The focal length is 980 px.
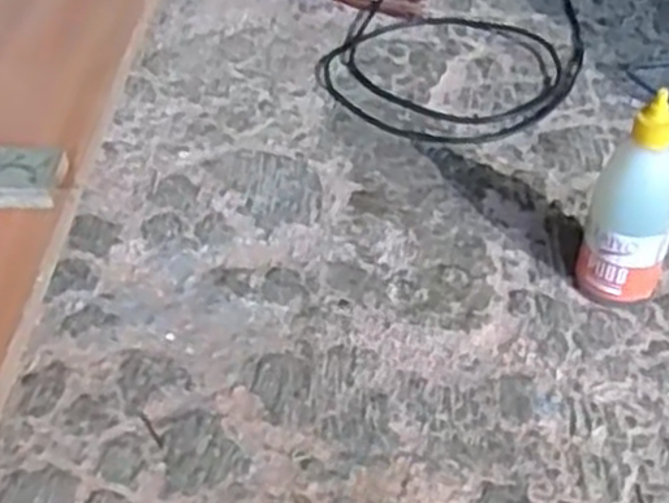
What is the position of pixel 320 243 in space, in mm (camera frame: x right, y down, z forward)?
(-12, -7, 863)

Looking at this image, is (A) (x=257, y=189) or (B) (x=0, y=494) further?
(A) (x=257, y=189)

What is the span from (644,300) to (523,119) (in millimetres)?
275

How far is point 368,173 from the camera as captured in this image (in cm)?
93.4

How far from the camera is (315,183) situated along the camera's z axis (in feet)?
3.031

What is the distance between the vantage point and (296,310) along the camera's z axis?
2.626 feet

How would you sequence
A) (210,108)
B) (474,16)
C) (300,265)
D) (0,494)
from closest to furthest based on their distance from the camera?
(0,494) < (300,265) < (210,108) < (474,16)

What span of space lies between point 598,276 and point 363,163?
268 millimetres

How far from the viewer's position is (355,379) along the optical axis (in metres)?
0.746

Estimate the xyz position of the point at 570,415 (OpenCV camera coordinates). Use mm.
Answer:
(174, 120, 723)

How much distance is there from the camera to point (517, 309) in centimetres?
80.3

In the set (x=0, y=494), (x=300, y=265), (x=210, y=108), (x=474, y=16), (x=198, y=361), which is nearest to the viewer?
(x=0, y=494)

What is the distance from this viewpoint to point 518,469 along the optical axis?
0.688 meters

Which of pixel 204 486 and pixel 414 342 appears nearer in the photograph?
pixel 204 486

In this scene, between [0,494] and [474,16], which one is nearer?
[0,494]

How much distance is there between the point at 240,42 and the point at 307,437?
22.50 inches

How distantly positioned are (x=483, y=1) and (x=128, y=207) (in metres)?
0.524

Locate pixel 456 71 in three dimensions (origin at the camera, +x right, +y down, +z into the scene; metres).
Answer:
(0.134, -0.199, 1.074)

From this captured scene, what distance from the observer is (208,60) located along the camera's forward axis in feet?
3.600

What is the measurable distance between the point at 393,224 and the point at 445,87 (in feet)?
0.792

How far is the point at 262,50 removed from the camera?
3.667 feet

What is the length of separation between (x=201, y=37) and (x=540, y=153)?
42.4 cm

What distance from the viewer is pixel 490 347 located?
2.541 feet
